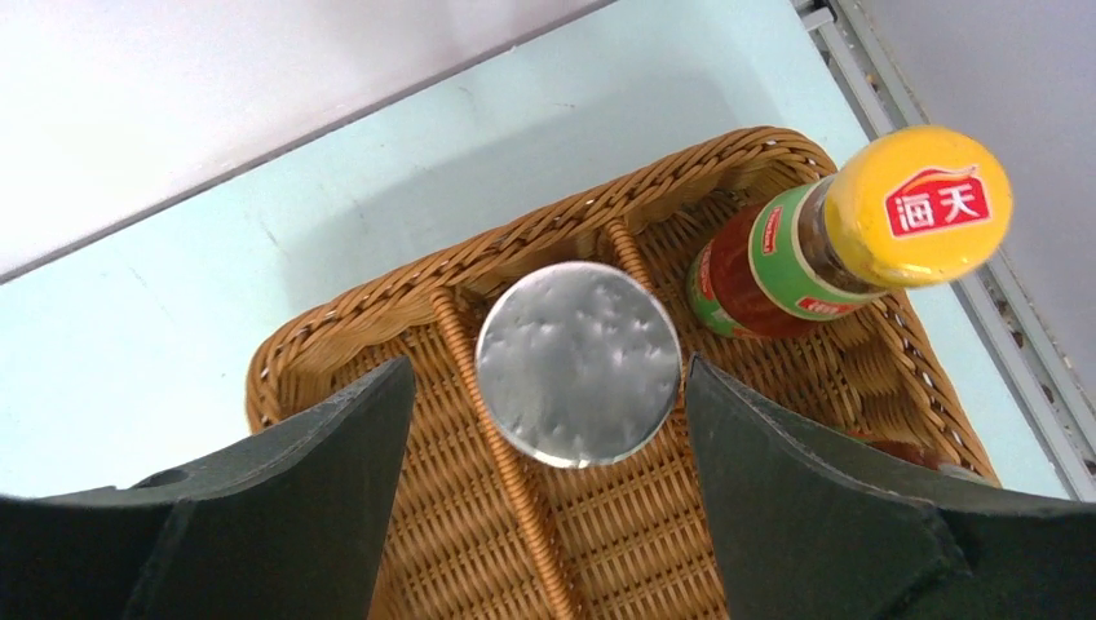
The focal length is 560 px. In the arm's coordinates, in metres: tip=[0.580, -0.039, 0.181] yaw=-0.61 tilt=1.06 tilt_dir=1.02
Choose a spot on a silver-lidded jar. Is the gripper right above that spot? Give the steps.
Silver-lidded jar: at (577, 348)
Spot straight below the gripper: (547, 373)
Error right in the image ≈ 0.008 m
Error up in the image ≈ 0.007 m
Image right, in the arm's axes = (cos(yaw), sin(yaw)) = (cos(-0.61), sin(-0.61)) = (0.820, -0.573)
Image up, in the arm's axes = (-sin(yaw), cos(yaw)) = (0.573, 0.820)
Move = error right × image right + error up × image up = 0.008 × (0.820, -0.573) + 0.007 × (0.573, 0.820) = (0.011, 0.001) m
Goal = tip + move = (0.580, -0.039) + (0.011, 0.001) = (0.591, -0.038) m
Distance to move = √(0.011² + 0.001²) = 0.011 m
Lined up (within 0.02 m)? 0.011 < 0.02, so yes
